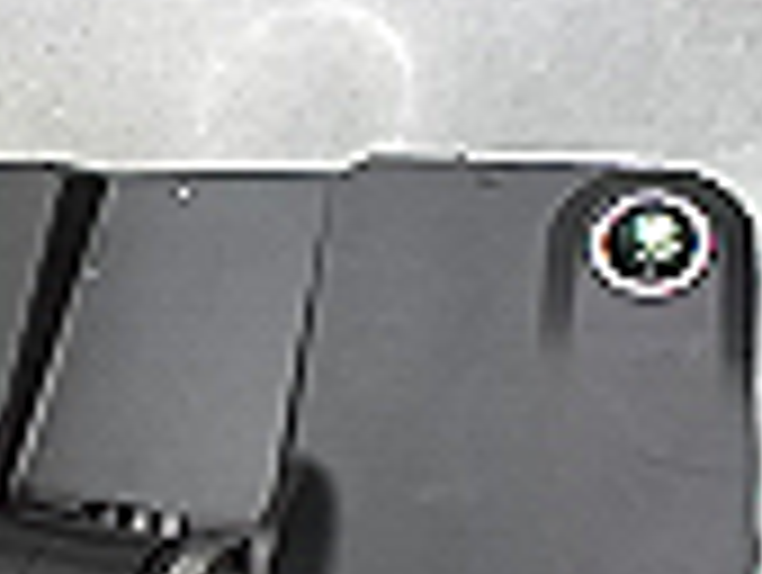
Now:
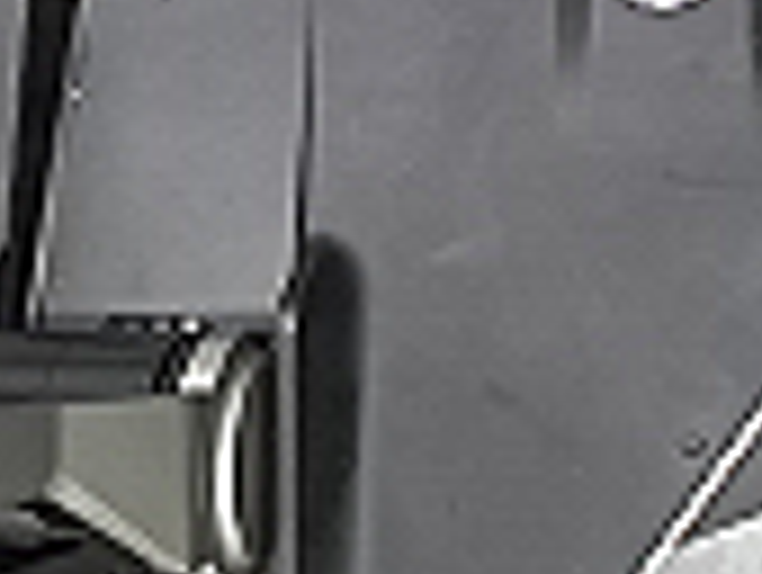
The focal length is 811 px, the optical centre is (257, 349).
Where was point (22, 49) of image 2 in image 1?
[49, 231]
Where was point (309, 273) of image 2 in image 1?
[290, 494]
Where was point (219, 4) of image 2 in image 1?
[238, 213]
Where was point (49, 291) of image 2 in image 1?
[38, 459]
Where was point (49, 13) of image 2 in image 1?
[77, 201]
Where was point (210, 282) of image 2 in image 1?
[194, 480]
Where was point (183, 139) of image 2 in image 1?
[188, 333]
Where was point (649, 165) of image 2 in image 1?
[621, 440]
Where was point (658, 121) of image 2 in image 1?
[632, 399]
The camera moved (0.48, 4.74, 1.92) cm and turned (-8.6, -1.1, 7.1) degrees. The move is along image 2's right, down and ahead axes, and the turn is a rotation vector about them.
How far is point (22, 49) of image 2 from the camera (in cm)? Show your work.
Match in image 1: (49, 231)
Lens distortion: small
Corrected for the turn = (49, 231) rotated by (8.6, 1.1, -7.1) degrees = (38, 131)
Shift in y = 131 − 49 = 82 px
Pixels from centre = 131 − 349 = -218 px
Depth = (focal length × move down − pixels from centre × move ahead) ÷ shift = (811 × 4.74 − (-218) × 1.92) ÷ 82 = (3844.14 − (-418.56)) ÷ 82 = 4262.7 ÷ 82 = 52.0 cm
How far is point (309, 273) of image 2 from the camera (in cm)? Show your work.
Match in image 1: (290, 494)
Lens distortion: small
Corrected for the turn = (290, 494) rotated by (8.6, 1.1, -7.1) degrees = (315, 365)
Shift in y = 365 − 273 = 92 px
Pixels from centre = 365 − 349 = 16 px
Depth = (focal length × move down − pixels from centre × move ahead) ÷ shift = (811 × 4.74 − 16 × 1.92) ÷ 92 = (3844.14 − 30.72) ÷ 92 = 3813.42 ÷ 92 = 41.5 cm
